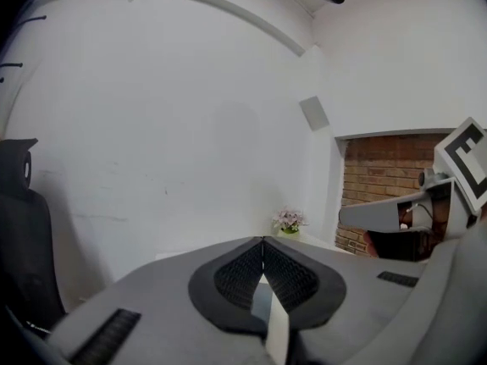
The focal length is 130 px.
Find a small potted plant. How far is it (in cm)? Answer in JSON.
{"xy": [287, 219], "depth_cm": 62.9}
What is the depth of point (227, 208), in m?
0.576
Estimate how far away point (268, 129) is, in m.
0.707
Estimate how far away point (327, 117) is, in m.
0.792
